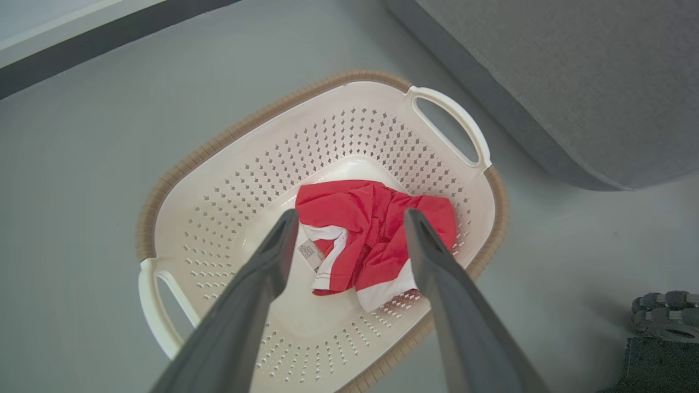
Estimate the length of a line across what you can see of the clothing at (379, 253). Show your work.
Physical size ≈ 14.8 cm
Edge pixels: (372, 181), (384, 302)
Size in pixels = √((384 - 372)² + (302 - 181)²) = 122 px
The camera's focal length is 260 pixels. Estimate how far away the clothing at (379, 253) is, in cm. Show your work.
Depth = focal length · physical size / size in pixels = 260 · 14.8 / 122 = 31.5 cm
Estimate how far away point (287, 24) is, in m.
0.45
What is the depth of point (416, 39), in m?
0.48
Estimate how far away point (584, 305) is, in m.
0.39
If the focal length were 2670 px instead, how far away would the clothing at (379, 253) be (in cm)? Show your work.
Depth = focal length · physical size / size in pixels = 2670 · 14.8 / 122 = 323.9 cm
